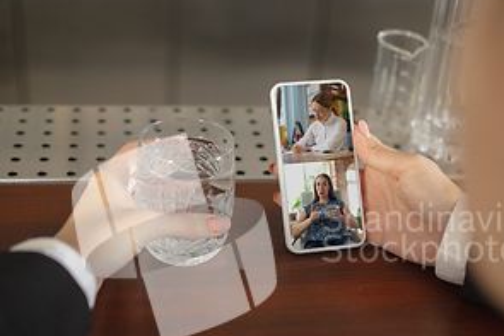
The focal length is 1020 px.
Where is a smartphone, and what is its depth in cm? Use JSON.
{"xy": [316, 166], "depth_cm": 84.0}
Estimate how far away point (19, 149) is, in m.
0.950
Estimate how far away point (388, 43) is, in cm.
106.2
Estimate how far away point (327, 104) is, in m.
0.845
